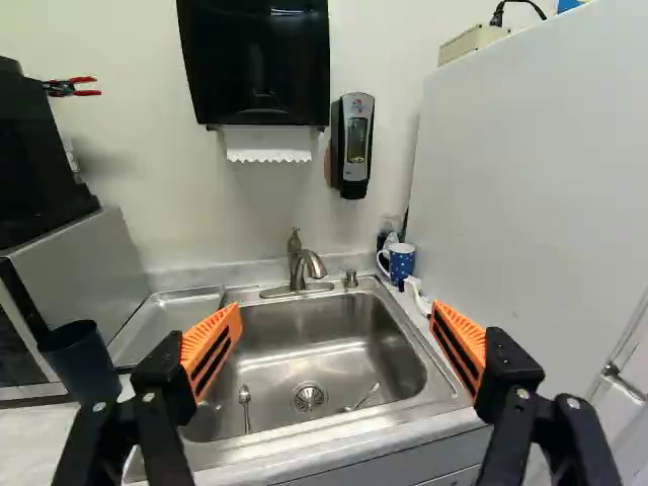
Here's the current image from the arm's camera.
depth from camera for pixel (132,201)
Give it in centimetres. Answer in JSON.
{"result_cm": 69.8}
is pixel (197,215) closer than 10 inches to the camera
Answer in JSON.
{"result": false}
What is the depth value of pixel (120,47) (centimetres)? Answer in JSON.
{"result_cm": 55.4}
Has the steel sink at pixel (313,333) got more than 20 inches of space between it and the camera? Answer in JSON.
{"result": true}
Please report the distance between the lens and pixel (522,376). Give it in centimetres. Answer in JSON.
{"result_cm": 10.6}
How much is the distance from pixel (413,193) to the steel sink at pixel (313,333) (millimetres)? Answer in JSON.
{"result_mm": 574}
